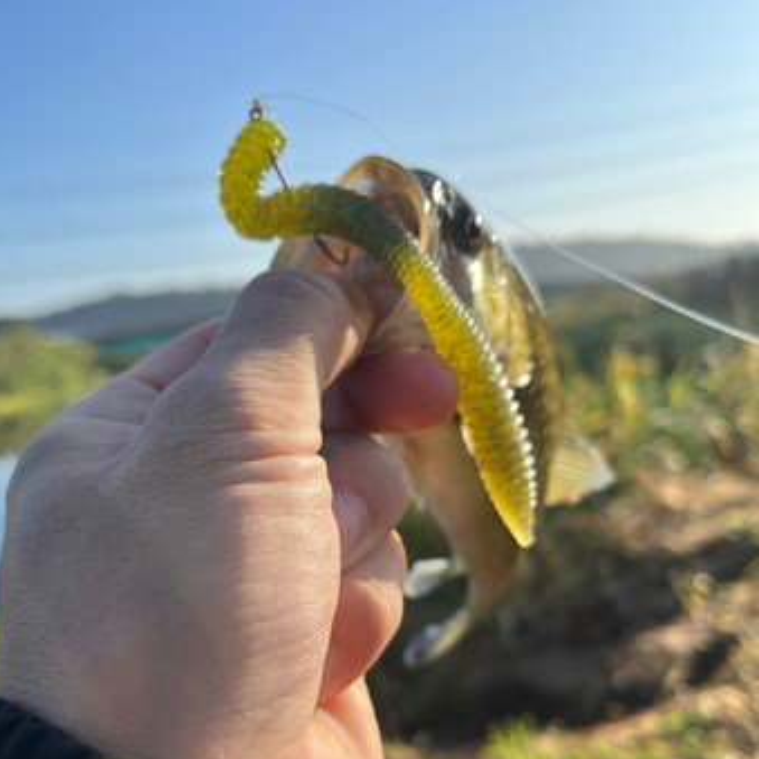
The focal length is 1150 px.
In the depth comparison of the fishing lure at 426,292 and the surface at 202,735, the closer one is the surface at 202,735.
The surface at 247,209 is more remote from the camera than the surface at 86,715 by 4.1 cm.
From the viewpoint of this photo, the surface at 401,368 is 26.7 cm away.
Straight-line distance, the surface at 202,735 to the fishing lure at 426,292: 9.8 cm.
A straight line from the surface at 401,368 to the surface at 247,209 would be 5.5 cm long.
